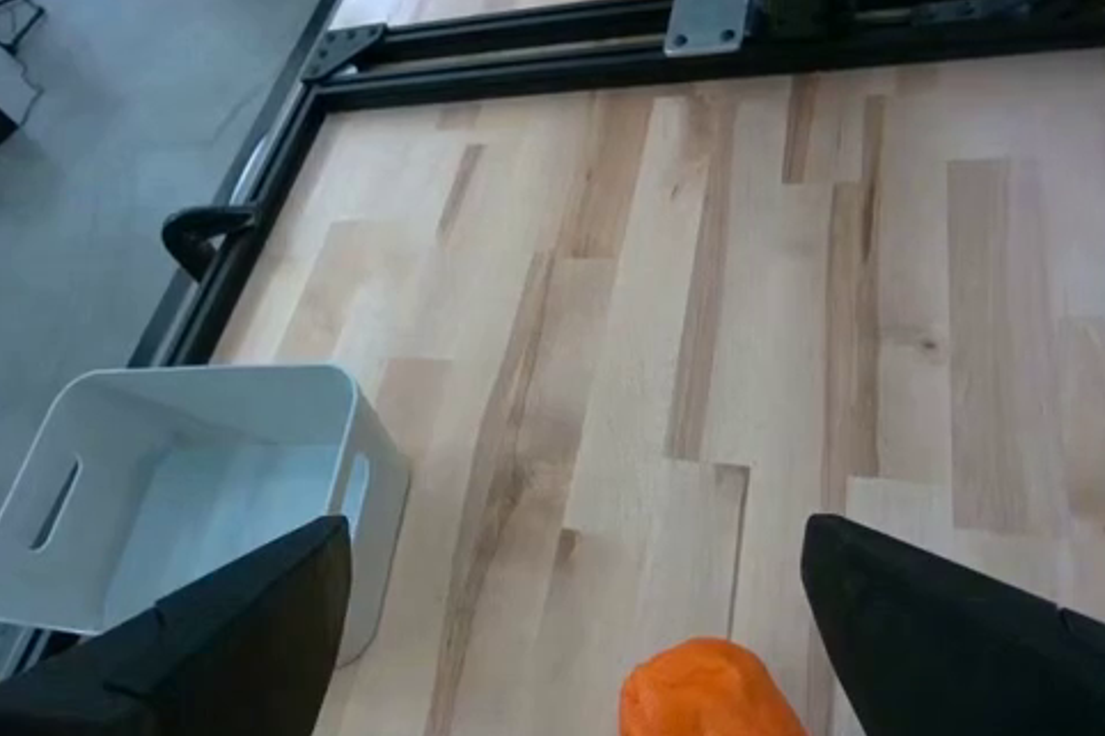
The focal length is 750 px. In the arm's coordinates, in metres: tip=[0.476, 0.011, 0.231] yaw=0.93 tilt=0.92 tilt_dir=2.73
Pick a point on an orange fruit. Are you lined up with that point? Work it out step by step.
Orange fruit: pixel (714, 727)
Going straight down, the gripper lands at: (693, 723)
Error right in the picture ~ 0.007 m
Error up in the picture ~ -0.002 m
Picture right, in the arm's axes = (cos(yaw), sin(yaw)) = (cos(0.93), sin(0.93)) = (0.598, 0.802)
Picture up, in the arm's axes = (-sin(yaw), cos(yaw)) = (-0.802, 0.598)
Move = error right * picture right + error up * picture up = 0.007 * (0.598, 0.802) + (-0.002) * (-0.802, 0.598) = (0.006, 0.004) m
Target = tip + move = (0.476, 0.011) + (0.006, 0.004) = (0.482, 0.015) m
Length of the move = sqrt(0.006**2 + 0.004**2) = 0.007 m
Lined up (within 0.02 m)? 0.007 < 0.02, so yes
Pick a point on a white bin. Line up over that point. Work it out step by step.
White bin: pixel (186, 510)
Going straight down, the gripper lands at: (693, 723)
Error right in the picture ~ -0.288 m
Error up in the picture ~ 0.139 m
Picture right, in the arm's axes = (cos(yaw), sin(yaw)) = (cos(0.93), sin(0.93)) = (0.598, 0.802)
Picture up, in the arm's axes = (-sin(yaw), cos(yaw)) = (-0.802, 0.598)
Move = error right * picture right + error up * picture up = -0.288 * (0.598, 0.802) + 0.139 * (-0.802, 0.598) = (-0.284, -0.148) m
Target = tip + move = (0.476, 0.011) + (-0.284, -0.148) = (0.192, -0.137) m
Length of the move = sqrt((-0.284)**2 + (-0.148)**2) = 0.320 m
Lined up to begin with (within 0.02 m)? 0.320 >= 0.02, so no
